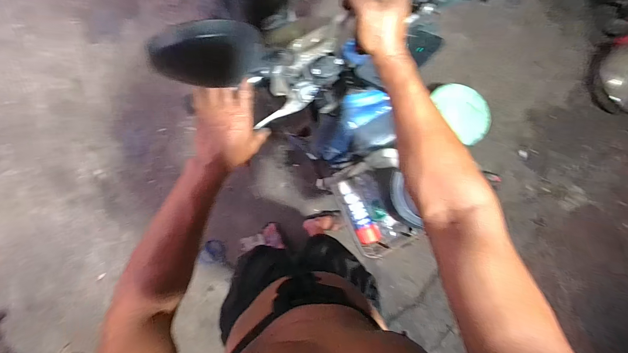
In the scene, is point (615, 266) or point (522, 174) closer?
point (615, 266)

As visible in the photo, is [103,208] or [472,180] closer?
[472,180]

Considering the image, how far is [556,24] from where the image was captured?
142.4 cm

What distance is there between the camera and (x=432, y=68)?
1.736 meters

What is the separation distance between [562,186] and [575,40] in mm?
733

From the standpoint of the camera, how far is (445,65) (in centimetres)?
170.1

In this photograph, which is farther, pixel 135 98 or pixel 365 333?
pixel 135 98

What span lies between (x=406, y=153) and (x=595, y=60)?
1681 mm

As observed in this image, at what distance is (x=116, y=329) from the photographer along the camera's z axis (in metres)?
0.298

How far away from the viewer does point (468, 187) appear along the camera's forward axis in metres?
0.303

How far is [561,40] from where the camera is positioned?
140.8 centimetres

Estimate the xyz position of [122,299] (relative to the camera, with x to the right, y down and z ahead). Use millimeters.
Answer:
(-214, 138, 312)

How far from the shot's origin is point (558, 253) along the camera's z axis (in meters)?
1.303

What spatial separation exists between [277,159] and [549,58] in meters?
1.495

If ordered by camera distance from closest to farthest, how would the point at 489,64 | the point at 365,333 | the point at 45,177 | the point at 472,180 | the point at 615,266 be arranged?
1. the point at 472,180
2. the point at 365,333
3. the point at 615,266
4. the point at 45,177
5. the point at 489,64

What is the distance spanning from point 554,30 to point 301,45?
5.643 ft

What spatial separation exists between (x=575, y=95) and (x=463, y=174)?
1668 millimetres

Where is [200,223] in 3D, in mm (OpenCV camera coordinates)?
(-158, 66, 390)

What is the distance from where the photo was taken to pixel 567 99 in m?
1.443

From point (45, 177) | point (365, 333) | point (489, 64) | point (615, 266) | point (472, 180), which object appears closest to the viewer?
point (472, 180)

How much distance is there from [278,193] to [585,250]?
1.377 meters

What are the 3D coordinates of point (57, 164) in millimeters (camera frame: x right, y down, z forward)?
(-1207, -57, 1315)

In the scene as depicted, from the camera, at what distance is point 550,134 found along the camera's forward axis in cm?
148.1
